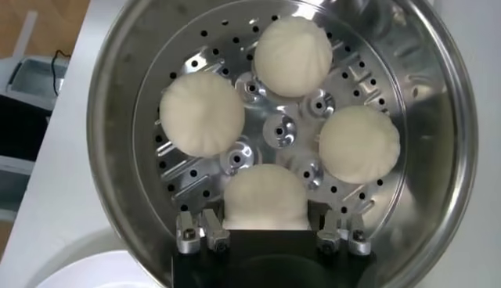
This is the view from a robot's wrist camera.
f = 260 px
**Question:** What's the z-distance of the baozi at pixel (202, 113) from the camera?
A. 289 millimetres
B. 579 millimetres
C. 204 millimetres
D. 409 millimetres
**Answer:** C.

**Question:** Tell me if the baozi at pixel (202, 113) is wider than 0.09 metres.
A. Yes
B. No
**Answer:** B.

